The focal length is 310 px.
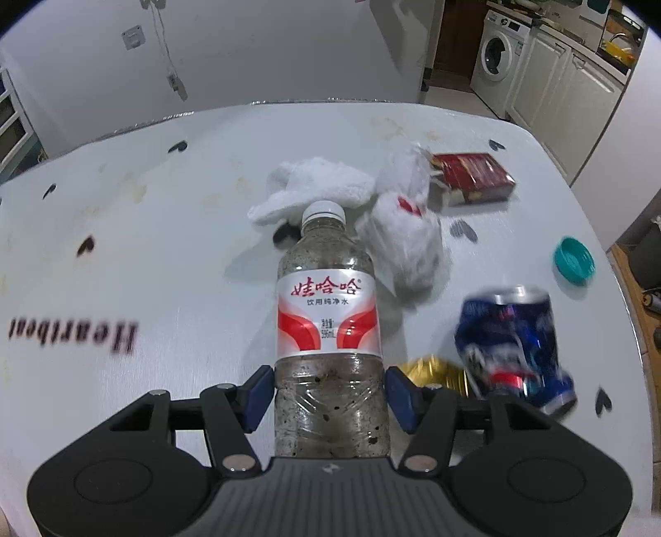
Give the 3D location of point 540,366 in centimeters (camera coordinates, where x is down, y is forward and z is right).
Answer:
(4.1, 15.7, 13.1)

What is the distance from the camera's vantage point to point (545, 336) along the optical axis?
0.17 m

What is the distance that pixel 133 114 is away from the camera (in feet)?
1.90

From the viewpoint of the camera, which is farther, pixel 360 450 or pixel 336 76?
pixel 336 76

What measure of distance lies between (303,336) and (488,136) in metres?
0.40

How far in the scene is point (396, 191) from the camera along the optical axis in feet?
0.75

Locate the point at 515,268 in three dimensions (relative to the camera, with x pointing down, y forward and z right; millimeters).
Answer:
(-30, 246, 171)

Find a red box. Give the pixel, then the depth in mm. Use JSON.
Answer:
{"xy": [470, 177], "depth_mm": 264}

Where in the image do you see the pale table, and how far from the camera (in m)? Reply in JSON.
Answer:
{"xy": [165, 255], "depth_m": 0.251}

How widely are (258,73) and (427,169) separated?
1.846 ft

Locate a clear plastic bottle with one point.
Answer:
[328,326]

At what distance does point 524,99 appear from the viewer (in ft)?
4.63

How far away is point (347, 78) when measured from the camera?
572 millimetres

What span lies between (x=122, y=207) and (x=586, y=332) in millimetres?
504

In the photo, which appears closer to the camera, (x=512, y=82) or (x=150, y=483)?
(x=150, y=483)

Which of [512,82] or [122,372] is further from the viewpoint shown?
[512,82]

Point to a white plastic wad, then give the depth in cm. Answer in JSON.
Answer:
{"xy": [405, 239], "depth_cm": 19.7}

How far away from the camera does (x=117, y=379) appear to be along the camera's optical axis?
198mm

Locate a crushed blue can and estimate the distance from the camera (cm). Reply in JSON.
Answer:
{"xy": [512, 342], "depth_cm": 17.3}

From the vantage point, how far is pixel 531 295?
0.17 m

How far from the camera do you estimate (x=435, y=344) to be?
215 mm

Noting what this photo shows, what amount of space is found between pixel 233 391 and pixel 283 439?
0.04 m

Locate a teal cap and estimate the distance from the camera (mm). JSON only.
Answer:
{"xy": [573, 260], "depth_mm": 247}
